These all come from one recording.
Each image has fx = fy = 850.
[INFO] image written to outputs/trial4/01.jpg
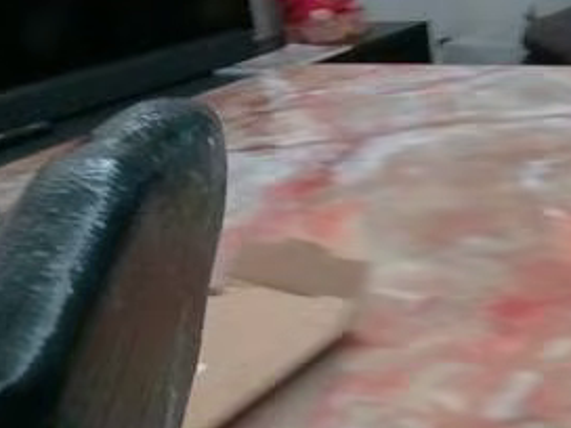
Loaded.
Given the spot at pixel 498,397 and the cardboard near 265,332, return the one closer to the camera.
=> The spot at pixel 498,397.
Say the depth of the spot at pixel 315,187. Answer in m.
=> 0.677 m.
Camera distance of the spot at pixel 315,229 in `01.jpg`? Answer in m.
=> 0.596 m.
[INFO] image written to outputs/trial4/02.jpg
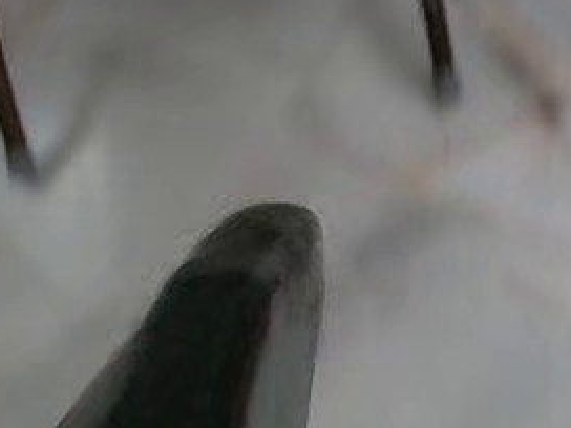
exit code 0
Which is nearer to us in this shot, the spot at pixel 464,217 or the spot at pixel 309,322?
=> The spot at pixel 309,322.
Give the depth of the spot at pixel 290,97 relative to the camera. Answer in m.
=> 0.859 m.
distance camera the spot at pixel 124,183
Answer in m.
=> 0.871 m.
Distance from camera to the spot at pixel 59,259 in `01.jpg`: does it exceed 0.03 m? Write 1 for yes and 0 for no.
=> 1
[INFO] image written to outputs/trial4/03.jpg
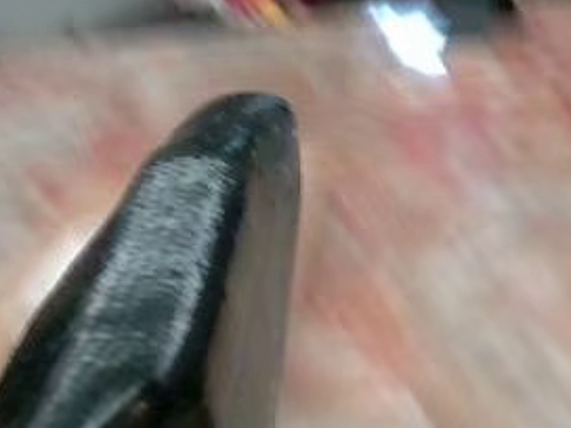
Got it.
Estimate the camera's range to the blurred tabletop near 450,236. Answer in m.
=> 0.457 m.
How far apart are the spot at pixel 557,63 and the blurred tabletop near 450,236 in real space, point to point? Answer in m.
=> 0.369 m.
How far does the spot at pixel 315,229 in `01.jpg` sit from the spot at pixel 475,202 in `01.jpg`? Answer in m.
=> 0.114 m.
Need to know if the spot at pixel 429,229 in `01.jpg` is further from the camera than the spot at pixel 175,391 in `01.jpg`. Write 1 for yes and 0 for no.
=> 1
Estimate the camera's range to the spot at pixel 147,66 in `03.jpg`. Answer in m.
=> 0.954 m.
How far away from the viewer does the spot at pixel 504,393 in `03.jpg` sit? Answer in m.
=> 0.329 m.
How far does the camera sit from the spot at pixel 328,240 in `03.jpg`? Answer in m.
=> 0.477 m.
